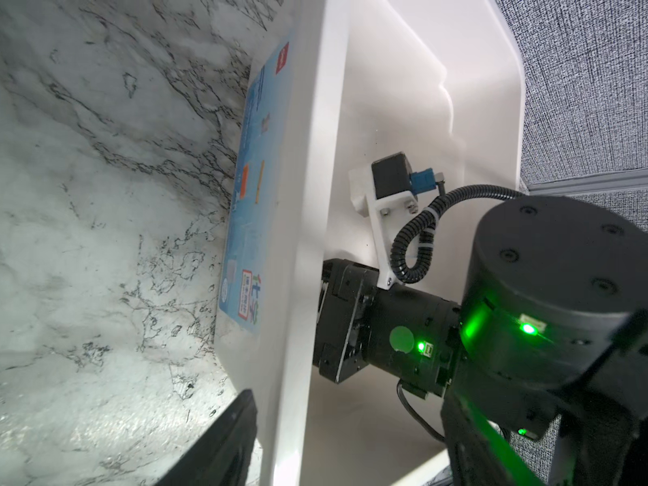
What depth does the camera see the surface at (141, 424) at, in cm?
Answer:
22.1 centimetres
What depth does the camera see the surface at (83, 431) at, in cm?
Answer:
20.2 centimetres
What depth does the camera see the surface at (185, 179) at, in cm?
Answer:
23.9 centimetres
